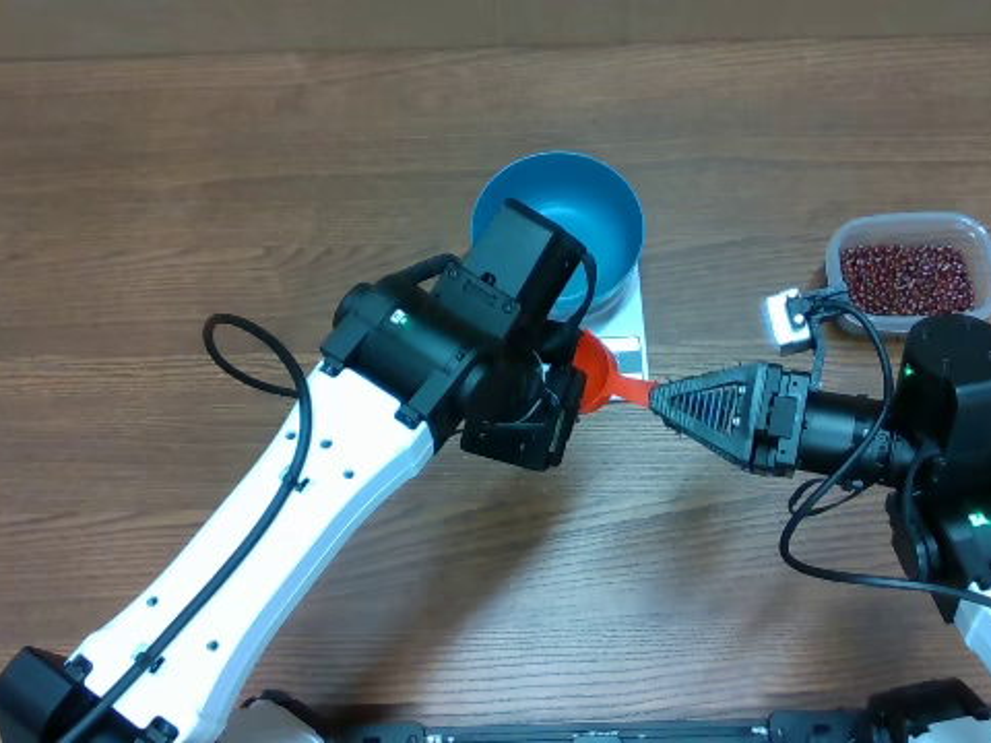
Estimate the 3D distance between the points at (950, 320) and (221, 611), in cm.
44.2
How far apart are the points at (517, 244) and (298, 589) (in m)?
0.212
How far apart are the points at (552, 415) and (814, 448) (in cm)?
17.5
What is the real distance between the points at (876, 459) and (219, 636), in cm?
42.2
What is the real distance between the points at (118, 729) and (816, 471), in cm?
44.2
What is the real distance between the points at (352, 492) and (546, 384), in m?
0.200
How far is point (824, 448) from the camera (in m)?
0.621
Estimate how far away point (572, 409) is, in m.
0.640
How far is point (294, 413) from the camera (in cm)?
44.7
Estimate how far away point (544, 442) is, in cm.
62.0
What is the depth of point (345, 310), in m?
0.483
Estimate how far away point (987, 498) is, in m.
0.566
